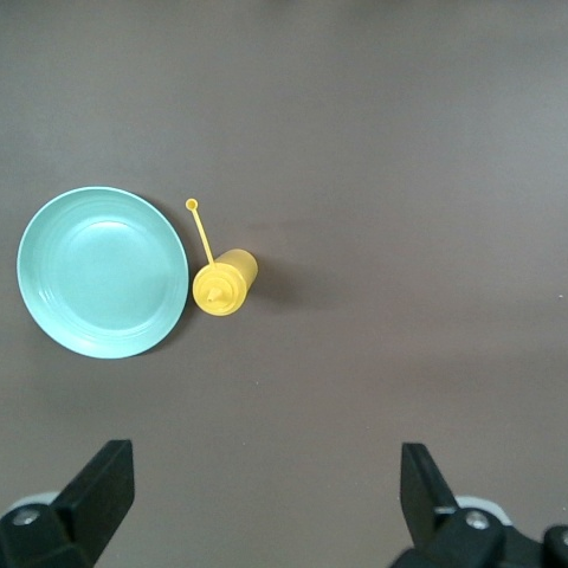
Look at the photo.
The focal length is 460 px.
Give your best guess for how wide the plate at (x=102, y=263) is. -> 19.4 centimetres
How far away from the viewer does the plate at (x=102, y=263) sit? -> 54.0 centimetres
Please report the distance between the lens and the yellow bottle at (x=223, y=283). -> 39.5 centimetres
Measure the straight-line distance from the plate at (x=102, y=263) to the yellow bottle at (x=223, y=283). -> 22.3 centimetres
